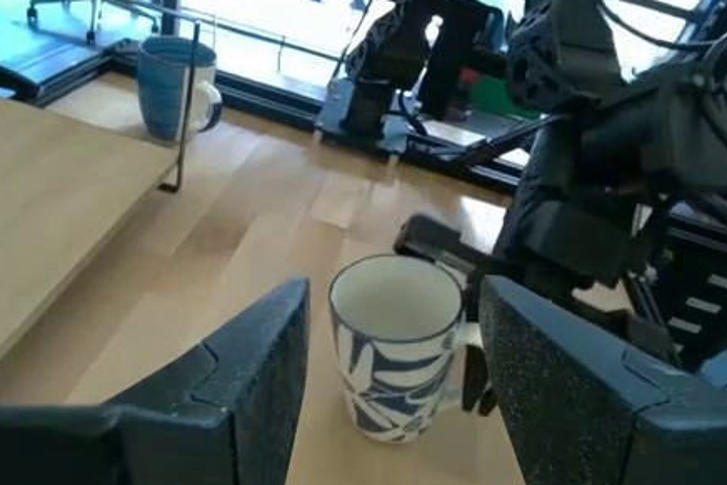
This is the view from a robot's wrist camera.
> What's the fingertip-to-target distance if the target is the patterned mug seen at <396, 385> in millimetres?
That's about 240 millimeters.
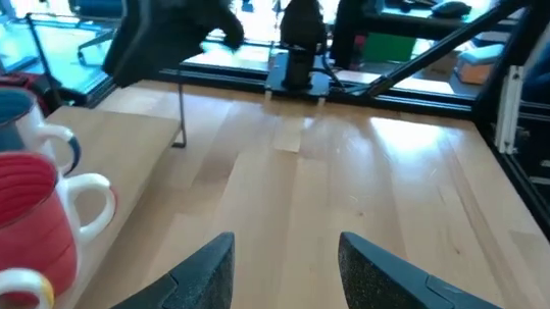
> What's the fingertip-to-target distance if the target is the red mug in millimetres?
That's about 257 millimeters.
